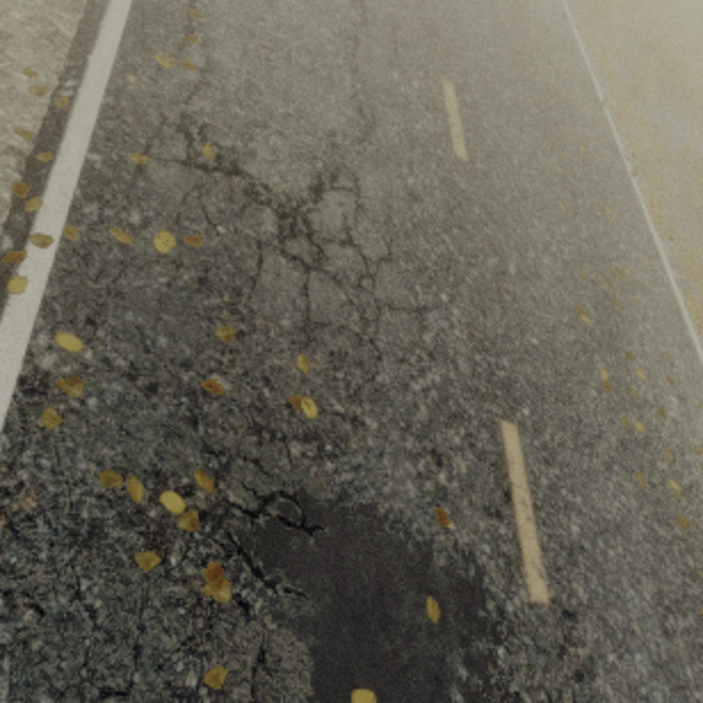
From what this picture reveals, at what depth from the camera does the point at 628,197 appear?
10.6 m

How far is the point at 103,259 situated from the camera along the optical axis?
4.73 m

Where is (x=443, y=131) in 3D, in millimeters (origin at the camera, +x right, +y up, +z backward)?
(986, 2333, -8326)

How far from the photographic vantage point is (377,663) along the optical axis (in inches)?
154

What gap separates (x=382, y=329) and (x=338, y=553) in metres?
2.03

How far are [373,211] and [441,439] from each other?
232cm

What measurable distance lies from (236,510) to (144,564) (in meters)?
0.65

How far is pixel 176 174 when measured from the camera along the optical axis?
5.58 metres

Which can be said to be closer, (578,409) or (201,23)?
(578,409)

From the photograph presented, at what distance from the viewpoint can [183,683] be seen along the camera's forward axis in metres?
3.33

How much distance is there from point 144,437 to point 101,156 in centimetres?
231

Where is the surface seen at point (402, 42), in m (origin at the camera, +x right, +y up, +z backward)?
(0.58, 3.57, -9.12)

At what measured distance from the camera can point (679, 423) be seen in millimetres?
7573

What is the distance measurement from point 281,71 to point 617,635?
5.73m

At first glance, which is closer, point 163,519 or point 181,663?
point 181,663

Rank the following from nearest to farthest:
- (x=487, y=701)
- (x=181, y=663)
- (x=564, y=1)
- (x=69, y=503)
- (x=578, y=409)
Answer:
1. (x=181, y=663)
2. (x=69, y=503)
3. (x=487, y=701)
4. (x=578, y=409)
5. (x=564, y=1)

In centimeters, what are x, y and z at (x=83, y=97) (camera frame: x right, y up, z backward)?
(-200, 185, -560)

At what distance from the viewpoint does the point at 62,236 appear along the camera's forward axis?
4.68 metres

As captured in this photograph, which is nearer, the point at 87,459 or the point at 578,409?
the point at 87,459

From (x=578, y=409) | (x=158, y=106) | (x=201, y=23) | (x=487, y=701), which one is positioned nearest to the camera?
(x=487, y=701)

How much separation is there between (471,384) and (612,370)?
7.16ft

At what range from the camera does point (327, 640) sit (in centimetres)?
385

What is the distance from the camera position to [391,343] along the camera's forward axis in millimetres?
5674
